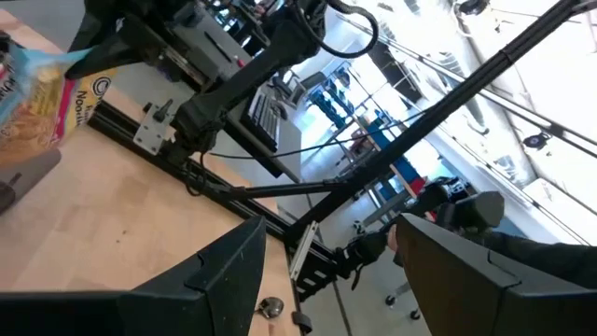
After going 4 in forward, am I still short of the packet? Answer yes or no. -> yes
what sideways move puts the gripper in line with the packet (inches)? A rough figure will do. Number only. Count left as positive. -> 8
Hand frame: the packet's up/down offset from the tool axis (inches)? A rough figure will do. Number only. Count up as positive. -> 1
